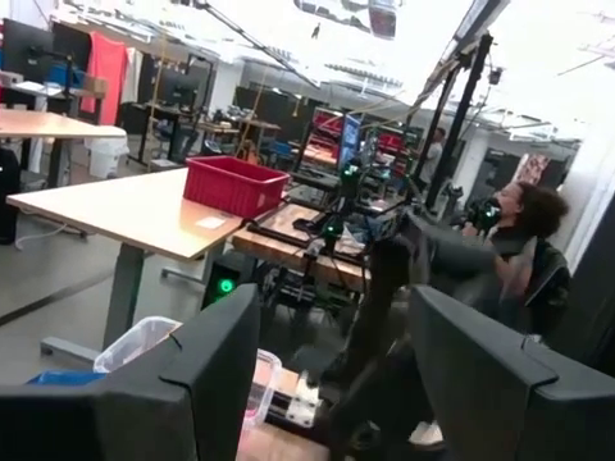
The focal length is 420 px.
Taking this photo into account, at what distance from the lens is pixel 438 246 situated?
0.393 m

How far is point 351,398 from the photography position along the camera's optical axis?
1.188 feet

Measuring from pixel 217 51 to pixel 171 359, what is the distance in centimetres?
643.1

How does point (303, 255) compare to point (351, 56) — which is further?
point (351, 56)

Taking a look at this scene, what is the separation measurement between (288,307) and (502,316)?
278.7 centimetres

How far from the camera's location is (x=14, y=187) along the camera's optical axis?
119.18 inches

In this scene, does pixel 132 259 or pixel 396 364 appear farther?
pixel 132 259

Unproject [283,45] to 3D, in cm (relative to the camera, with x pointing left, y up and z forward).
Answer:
(33.1, 256.5, 575.2)

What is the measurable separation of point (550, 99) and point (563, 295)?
418.0 centimetres

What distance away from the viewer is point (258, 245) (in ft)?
6.114

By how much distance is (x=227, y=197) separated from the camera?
2221 mm

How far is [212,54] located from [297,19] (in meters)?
1.291

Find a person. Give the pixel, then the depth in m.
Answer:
(519,224), 2.090 m

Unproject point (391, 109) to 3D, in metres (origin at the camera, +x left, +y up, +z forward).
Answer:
(-1.135, 1.640, 5.652)

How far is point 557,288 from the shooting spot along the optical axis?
1872 millimetres

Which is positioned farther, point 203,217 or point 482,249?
point 203,217

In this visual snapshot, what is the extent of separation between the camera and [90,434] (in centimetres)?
3.4

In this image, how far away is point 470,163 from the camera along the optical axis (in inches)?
212.47
